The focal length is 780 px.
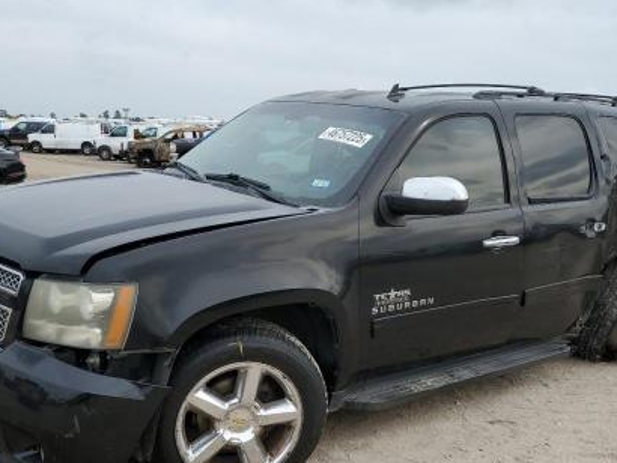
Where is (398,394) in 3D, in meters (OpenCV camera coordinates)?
(0.44, 0.80, 3.76)

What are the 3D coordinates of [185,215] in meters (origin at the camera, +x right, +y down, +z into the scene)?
(-0.52, -0.06, 3.33)

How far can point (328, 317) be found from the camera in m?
3.53

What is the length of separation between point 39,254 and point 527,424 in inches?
108

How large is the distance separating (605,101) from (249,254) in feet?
10.9

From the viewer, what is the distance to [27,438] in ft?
9.56

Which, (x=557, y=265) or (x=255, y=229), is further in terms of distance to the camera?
(x=557, y=265)

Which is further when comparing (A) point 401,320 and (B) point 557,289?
(B) point 557,289

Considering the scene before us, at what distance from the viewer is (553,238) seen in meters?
4.44

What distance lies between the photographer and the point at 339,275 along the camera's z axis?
3.48m

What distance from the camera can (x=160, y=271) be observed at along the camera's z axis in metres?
2.98

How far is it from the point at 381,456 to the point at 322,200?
129 cm

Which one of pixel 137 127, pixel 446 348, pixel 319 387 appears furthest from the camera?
pixel 137 127

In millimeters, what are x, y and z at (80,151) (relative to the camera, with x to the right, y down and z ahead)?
(-11748, -4118, 41087)

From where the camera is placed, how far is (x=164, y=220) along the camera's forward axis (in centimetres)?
326

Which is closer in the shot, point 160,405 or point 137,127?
point 160,405

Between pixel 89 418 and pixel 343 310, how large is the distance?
1224 mm

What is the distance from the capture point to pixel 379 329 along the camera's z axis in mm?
3699

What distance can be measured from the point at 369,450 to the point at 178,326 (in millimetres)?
1378

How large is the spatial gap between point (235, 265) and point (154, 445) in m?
0.79

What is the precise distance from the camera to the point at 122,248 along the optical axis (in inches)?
118

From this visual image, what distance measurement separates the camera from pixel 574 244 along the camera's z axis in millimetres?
4599

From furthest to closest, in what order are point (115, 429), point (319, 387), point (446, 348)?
point (446, 348) → point (319, 387) → point (115, 429)
